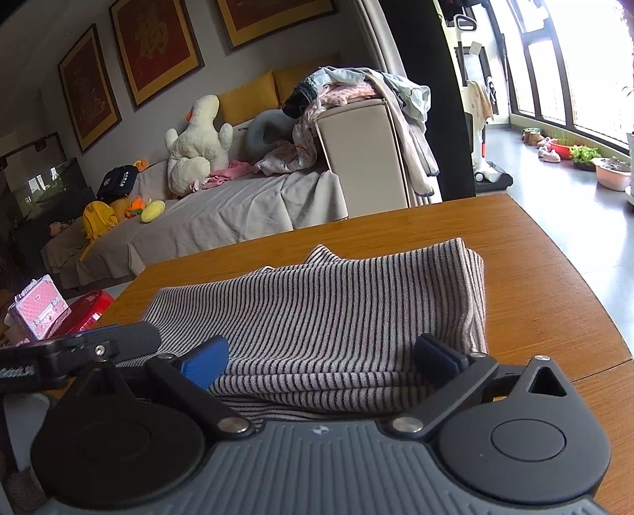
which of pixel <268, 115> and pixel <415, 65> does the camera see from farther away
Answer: pixel <268, 115>
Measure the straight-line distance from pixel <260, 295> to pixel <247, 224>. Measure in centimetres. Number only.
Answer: 94.0
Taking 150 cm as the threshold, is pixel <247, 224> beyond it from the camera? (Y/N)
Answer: N
